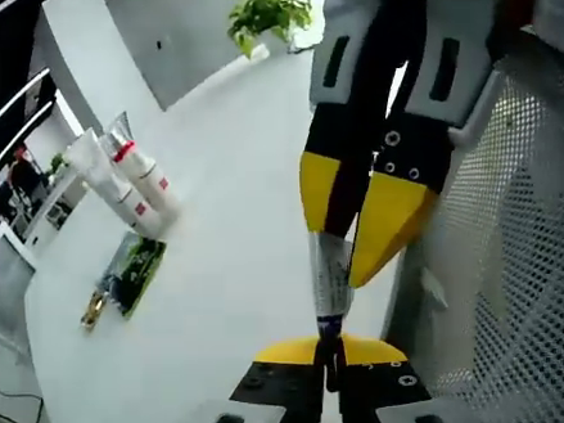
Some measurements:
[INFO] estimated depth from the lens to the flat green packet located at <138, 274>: 33.4 centimetres.
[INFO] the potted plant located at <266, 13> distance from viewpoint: 89.3 centimetres.
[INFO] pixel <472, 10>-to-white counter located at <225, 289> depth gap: 19.7 centimetres.
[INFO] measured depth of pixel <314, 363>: 8.3 centimetres.
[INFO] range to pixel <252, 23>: 92.6 centimetres.
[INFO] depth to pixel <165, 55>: 272.6 centimetres.
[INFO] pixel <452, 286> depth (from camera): 16.2 centimetres.
